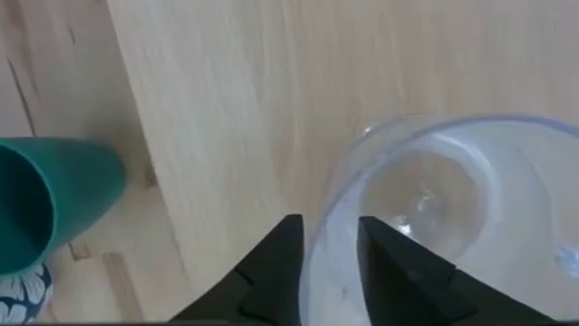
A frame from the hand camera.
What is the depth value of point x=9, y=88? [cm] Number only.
33.0

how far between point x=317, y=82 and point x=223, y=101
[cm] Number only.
3.7

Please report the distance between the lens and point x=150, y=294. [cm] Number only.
34.4

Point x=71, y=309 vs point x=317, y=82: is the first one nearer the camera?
Nope.

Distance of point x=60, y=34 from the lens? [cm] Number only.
31.9

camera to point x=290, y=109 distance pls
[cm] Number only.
16.1

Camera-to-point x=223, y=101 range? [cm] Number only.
16.4

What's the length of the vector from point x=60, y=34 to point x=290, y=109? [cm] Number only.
24.6

